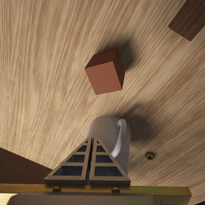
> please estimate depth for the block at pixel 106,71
Roughly 21.1 cm
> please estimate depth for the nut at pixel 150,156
Roughly 36.2 cm
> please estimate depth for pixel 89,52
Roughly 25.5 cm
